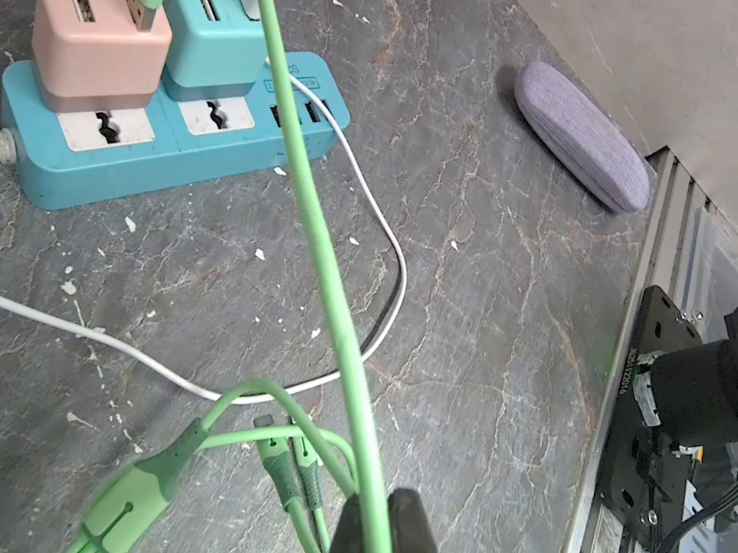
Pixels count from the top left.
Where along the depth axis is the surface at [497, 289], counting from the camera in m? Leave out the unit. 0.351
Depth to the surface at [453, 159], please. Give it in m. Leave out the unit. 0.372
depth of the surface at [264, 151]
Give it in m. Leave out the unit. 0.265
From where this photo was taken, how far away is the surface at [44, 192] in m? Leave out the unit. 0.211
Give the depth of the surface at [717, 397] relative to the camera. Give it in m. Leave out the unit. 0.332
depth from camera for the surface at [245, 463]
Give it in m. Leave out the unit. 0.230
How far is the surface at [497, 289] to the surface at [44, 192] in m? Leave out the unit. 0.264
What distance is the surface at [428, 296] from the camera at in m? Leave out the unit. 0.317
